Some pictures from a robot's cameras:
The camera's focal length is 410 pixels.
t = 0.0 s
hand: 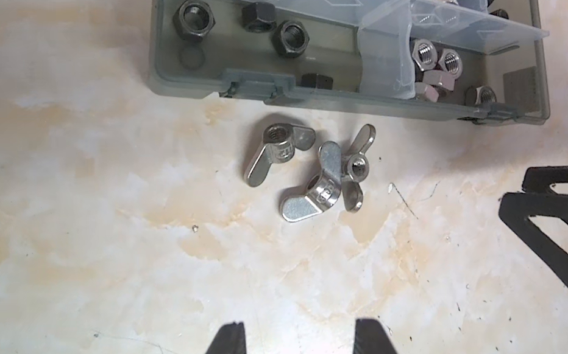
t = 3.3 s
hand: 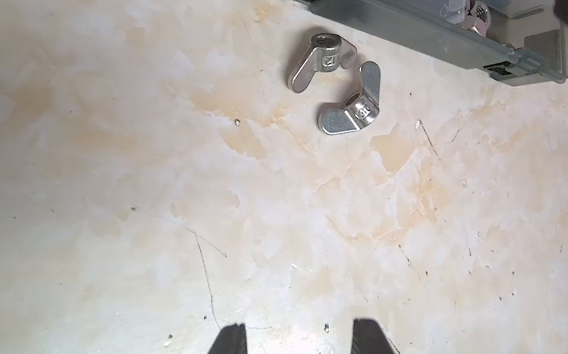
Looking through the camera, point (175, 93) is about 8.0 inches away.
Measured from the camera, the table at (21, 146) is 6.8 inches away.
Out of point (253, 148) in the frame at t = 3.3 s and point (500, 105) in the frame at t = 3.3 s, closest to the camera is point (253, 148) in the frame at t = 3.3 s.
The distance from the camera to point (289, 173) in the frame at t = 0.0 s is 10.4 inches.
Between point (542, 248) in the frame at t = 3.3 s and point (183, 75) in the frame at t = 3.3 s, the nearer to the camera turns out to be point (183, 75) in the frame at t = 3.3 s.
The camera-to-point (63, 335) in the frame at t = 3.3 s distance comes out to 7.2 inches.
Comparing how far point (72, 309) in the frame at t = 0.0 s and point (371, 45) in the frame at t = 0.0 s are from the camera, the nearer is point (72, 309) in the frame at t = 0.0 s.
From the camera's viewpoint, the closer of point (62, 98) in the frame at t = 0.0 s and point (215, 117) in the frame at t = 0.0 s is point (62, 98) in the frame at t = 0.0 s.
